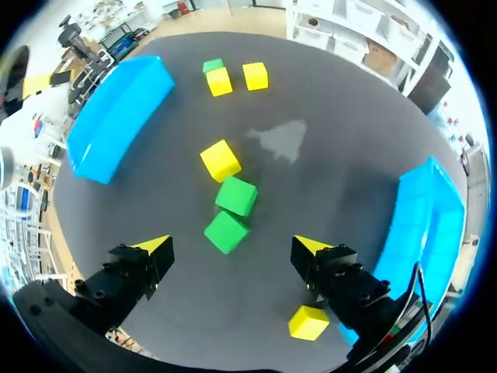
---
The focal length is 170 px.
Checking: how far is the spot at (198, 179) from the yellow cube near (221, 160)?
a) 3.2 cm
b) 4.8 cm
b) 4.8 cm
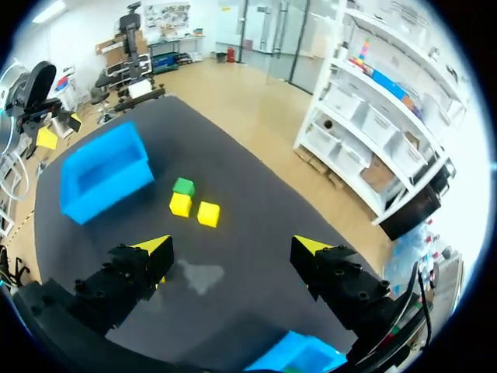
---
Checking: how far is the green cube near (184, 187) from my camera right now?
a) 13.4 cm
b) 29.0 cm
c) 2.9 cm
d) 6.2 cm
b) 29.0 cm
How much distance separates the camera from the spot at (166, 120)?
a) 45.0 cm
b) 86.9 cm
a) 45.0 cm
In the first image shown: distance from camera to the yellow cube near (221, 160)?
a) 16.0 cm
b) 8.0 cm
a) 16.0 cm
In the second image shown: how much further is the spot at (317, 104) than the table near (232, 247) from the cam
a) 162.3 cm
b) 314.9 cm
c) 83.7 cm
c) 83.7 cm
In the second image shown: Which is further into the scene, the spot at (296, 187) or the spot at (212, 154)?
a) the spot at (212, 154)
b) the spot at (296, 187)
b) the spot at (296, 187)
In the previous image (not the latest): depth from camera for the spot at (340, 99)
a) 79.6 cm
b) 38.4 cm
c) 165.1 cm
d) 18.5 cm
d) 18.5 cm
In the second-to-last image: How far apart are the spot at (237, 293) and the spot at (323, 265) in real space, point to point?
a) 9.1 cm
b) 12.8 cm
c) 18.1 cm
b) 12.8 cm
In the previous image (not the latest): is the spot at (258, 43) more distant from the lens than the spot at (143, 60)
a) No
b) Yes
b) Yes
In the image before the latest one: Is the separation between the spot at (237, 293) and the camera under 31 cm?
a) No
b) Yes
b) Yes
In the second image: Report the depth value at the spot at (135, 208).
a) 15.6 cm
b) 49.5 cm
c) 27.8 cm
c) 27.8 cm
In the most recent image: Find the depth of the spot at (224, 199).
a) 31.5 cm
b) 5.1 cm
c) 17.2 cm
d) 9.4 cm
a) 31.5 cm
